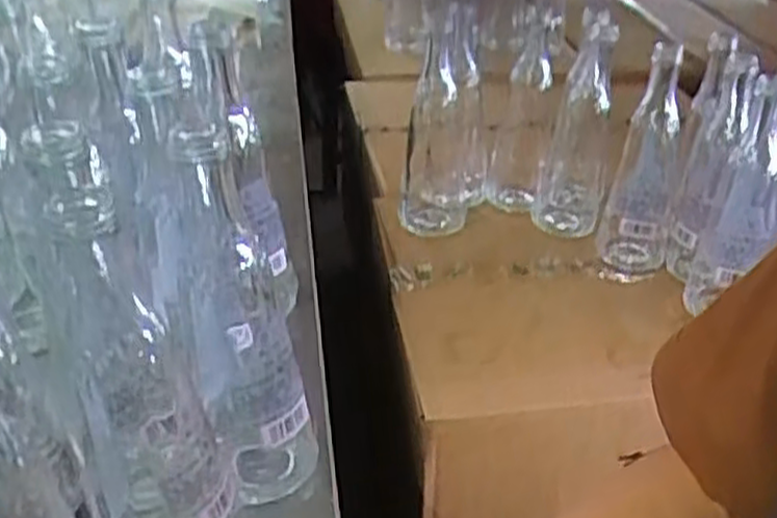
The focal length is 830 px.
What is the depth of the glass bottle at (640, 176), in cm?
81.6
